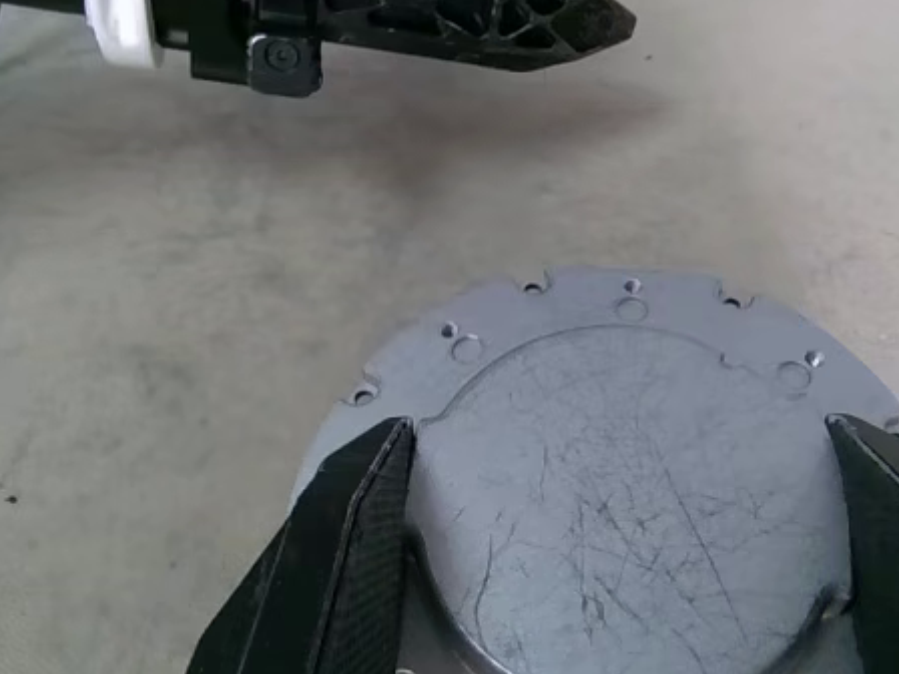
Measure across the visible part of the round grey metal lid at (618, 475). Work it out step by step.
True size ≈ 6.7 cm
Edge pixels: (428, 318), (807, 631)
Size in the image = √((807 - 428)² + (631 - 318)²) = 492 px
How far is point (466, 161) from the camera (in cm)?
20.7
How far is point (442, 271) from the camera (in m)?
0.18
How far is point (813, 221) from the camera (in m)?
0.19
